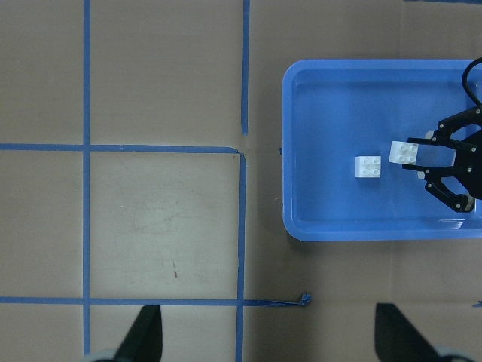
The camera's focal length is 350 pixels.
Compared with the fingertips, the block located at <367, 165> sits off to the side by 0.17 m to the right.
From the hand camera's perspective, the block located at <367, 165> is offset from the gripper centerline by 0.04 m up.
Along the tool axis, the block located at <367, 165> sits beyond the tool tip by 0.37 m.
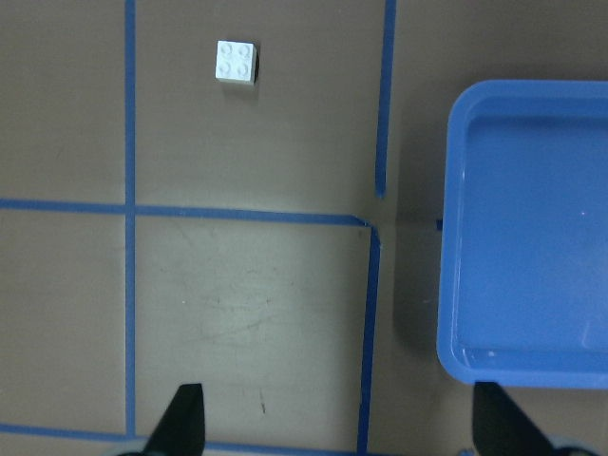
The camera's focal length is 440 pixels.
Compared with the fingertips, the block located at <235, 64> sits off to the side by 0.08 m to the left.
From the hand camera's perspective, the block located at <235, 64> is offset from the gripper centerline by 0.18 m up.
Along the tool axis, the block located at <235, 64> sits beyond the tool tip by 0.26 m.
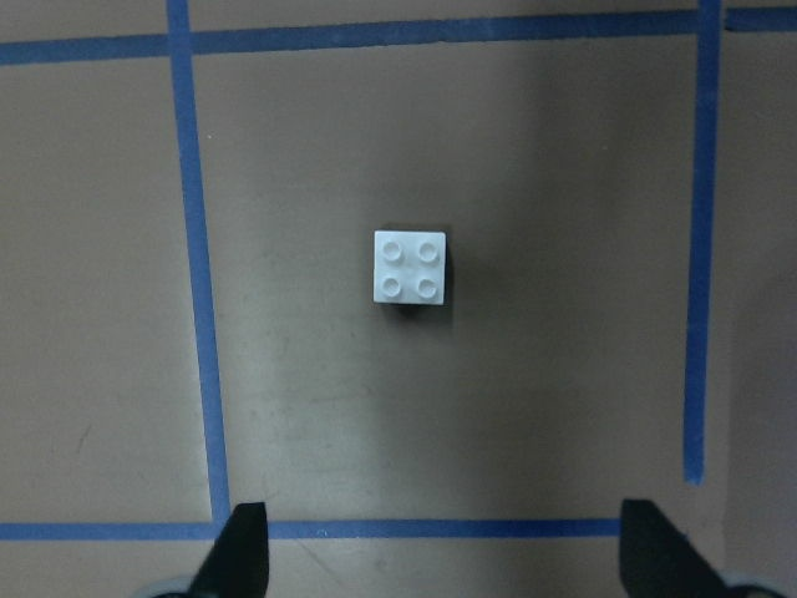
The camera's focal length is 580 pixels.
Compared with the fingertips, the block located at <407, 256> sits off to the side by 0.01 m to the left.
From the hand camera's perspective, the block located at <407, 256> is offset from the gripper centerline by 0.07 m up.
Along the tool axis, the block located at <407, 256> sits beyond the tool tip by 0.12 m.
